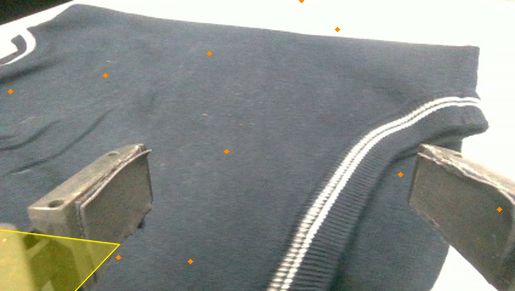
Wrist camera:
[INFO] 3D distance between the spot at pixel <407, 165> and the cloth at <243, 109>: 11.8 cm
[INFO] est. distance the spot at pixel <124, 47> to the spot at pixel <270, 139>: 23.5 cm
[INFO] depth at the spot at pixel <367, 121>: 17.9 cm
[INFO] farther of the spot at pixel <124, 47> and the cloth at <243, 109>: The spot at pixel <124, 47>
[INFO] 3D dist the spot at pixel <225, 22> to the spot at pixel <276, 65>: 16.1 cm
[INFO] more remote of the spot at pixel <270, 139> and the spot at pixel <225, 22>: The spot at pixel <225, 22>
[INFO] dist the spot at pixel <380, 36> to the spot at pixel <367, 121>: 16.9 cm
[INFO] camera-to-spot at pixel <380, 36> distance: 29.4 cm
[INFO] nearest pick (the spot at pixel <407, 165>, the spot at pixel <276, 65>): The spot at pixel <407, 165>
